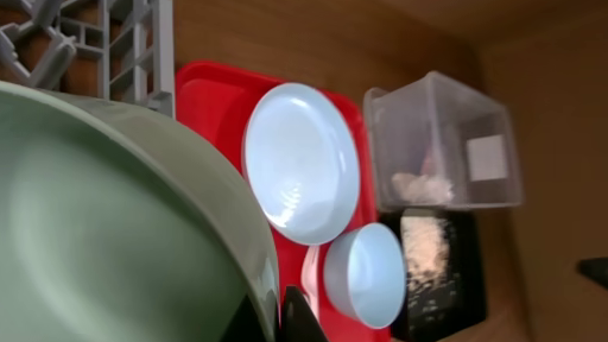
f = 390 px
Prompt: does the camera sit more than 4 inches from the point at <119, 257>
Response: Yep.

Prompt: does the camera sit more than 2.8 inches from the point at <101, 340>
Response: Yep.

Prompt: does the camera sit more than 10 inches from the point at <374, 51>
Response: Yep.

